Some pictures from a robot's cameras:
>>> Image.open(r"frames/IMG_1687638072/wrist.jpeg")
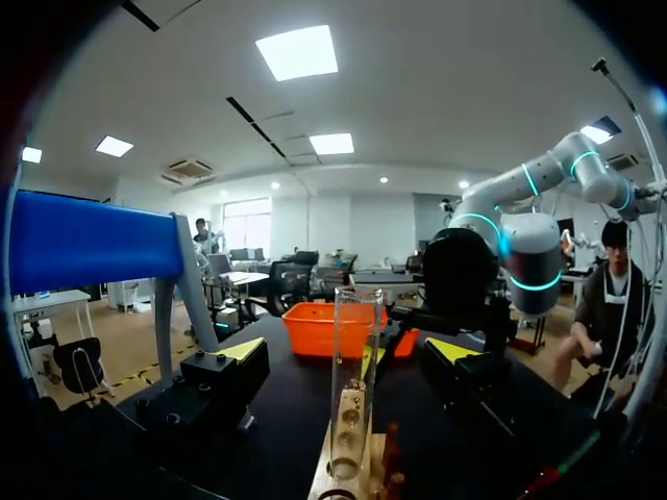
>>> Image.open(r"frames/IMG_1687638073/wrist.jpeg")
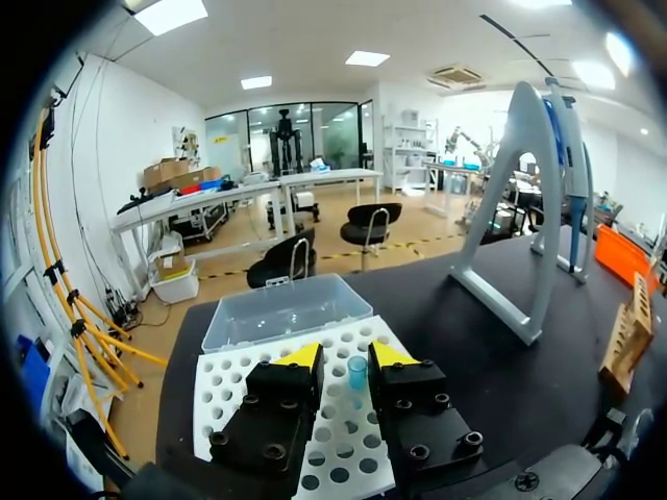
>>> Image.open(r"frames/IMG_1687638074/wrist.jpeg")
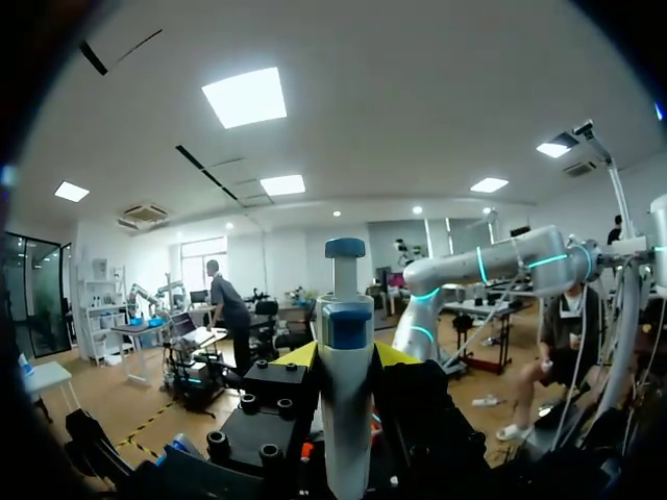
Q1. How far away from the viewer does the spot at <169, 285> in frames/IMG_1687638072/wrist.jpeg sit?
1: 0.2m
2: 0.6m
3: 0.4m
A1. 1

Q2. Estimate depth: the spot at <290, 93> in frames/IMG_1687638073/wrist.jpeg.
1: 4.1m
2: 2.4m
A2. 1

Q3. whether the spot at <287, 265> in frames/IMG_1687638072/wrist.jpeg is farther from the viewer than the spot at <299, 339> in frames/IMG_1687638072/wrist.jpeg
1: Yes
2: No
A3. 1

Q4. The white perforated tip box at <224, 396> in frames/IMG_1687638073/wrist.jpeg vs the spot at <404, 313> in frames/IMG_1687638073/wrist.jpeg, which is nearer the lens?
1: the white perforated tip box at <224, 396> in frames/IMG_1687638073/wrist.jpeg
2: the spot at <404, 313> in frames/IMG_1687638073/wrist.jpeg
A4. 1

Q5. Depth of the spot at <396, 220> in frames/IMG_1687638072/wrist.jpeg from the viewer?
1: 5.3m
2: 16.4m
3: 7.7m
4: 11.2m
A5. 1

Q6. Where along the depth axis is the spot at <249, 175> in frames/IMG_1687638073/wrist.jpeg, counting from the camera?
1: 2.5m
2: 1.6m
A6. 2

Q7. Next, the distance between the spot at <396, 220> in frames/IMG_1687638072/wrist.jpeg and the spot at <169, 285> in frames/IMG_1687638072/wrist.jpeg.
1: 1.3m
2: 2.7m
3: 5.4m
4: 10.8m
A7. 3

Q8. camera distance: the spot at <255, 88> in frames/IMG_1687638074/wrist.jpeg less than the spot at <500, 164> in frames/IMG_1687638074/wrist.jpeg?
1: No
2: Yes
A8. 2

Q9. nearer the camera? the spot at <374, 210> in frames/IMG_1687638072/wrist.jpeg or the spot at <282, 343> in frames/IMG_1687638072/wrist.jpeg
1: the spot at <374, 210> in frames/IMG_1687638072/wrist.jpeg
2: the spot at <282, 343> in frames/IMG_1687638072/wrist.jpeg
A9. 2

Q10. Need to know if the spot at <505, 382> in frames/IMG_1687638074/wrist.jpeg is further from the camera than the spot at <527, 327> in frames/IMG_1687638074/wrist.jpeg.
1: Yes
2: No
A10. 2

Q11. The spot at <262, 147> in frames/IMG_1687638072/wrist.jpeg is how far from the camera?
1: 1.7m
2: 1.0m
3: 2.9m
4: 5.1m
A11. 3

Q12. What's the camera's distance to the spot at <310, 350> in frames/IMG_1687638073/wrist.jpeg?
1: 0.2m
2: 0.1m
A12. 2

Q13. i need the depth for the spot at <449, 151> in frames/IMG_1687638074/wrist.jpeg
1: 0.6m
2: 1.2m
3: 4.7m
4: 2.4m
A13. 4

